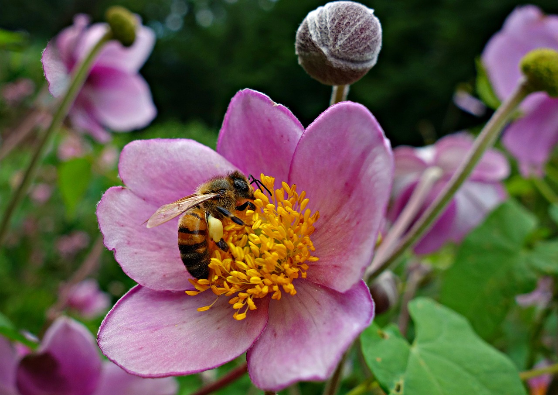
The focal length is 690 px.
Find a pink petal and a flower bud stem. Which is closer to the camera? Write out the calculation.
Pink petal: at (344, 190), depth ≈ 8.7 cm
Flower bud stem: at (457, 176), depth ≈ 10.9 cm
Compare the depths: 8.7 < 10.9
Closer to the camera: pink petal
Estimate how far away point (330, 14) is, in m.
0.090
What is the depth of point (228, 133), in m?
0.095
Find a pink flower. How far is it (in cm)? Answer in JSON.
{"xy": [273, 324], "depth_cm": 8.8}
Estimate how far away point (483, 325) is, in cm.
12.7
